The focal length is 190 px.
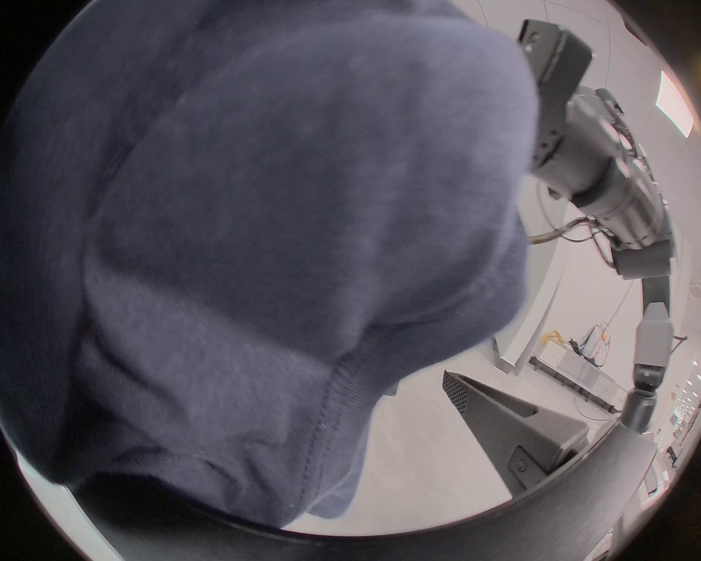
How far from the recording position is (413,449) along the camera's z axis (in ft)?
1.494

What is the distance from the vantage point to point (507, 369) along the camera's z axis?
47.88 inches

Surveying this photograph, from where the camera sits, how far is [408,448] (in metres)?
0.456

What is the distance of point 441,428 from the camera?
56.6 cm

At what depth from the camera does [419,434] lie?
1.710 ft

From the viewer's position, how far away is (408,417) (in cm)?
58.7

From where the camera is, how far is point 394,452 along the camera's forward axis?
43.3 centimetres

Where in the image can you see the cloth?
[278, 240]

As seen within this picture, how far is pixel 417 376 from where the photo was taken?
869 mm
